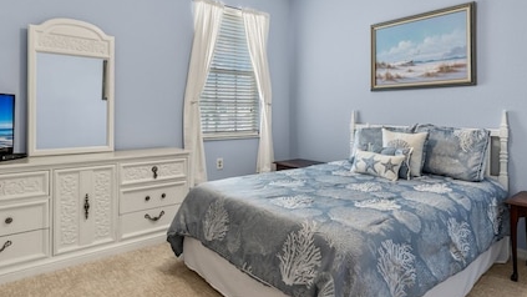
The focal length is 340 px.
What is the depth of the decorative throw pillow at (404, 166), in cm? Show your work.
Edge pixels: (398, 146), (398, 178)
Physical size ≈ 26.7 cm
Apparent size = 178 - 146 = 32 px
Distance = focal length × physical size / apparent size = 340 × 26.7 / 32 = 283.7 cm
